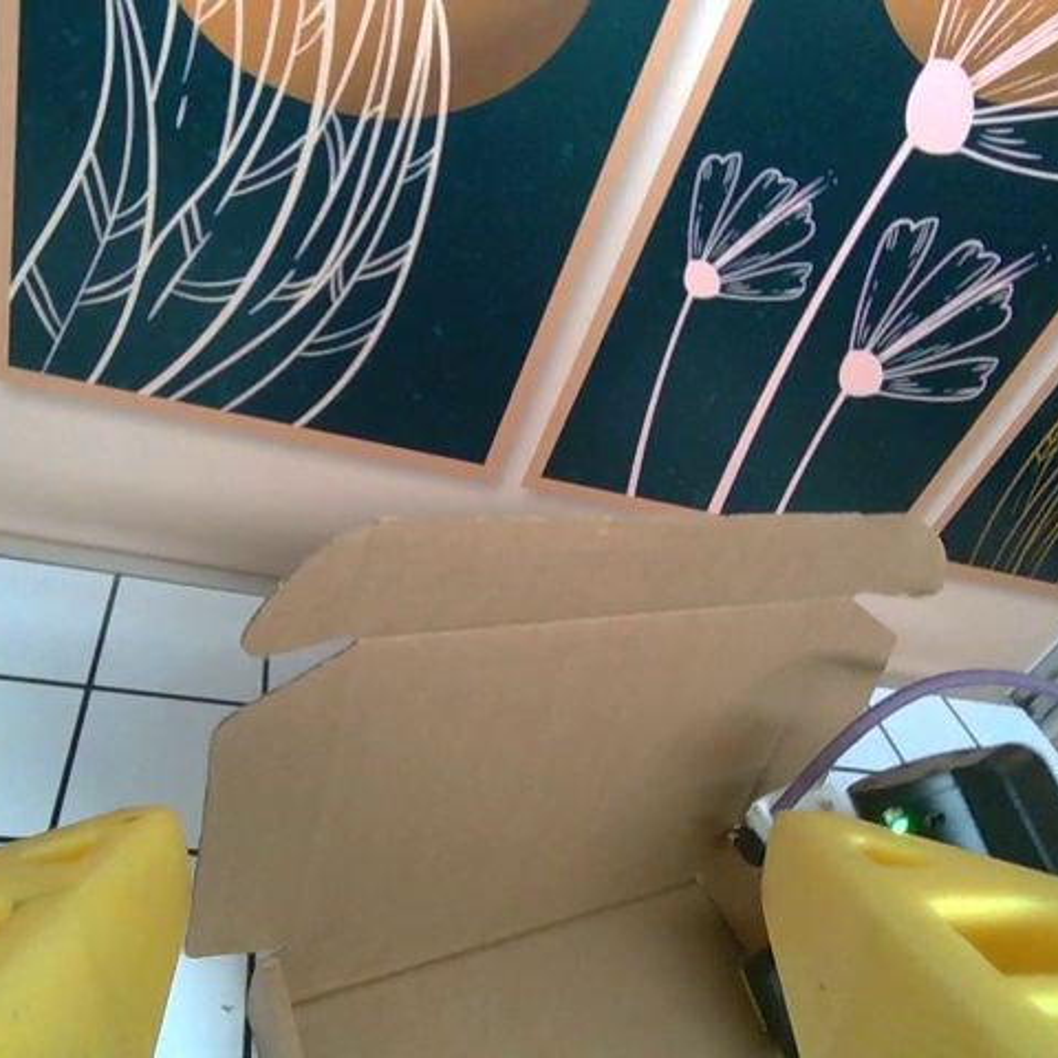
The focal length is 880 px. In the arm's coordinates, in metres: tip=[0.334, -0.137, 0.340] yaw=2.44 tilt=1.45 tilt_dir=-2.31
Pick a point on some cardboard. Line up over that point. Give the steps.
Cardboard: at (463, 825)
Going straight down, the gripper lands: below the image
Offset right in the image ≈ 0.072 m
Offset up in the image ≈ 0.181 m
Image right, in the arm's axes = (cos(yaw), sin(yaw)) = (cos(2.44), sin(2.44)) = (-0.764, 0.645)
Image up, in the arm's axes = (-sin(yaw), cos(yaw)) = (-0.645, -0.764)
Move = offset right · image right + offset up · image up = 0.072 · (-0.764, 0.645) + 0.181 · (-0.645, -0.764) = (-0.172, -0.092) m
Goal = tip + move = (0.334, -0.137) + (-0.172, -0.092) = (0.162, -0.229) m
Length of the move = √((-0.172)² + (-0.092)²) = 0.195 m
Lined up already (within 0.02 m)? 0.195 ≥ 0.02, so no
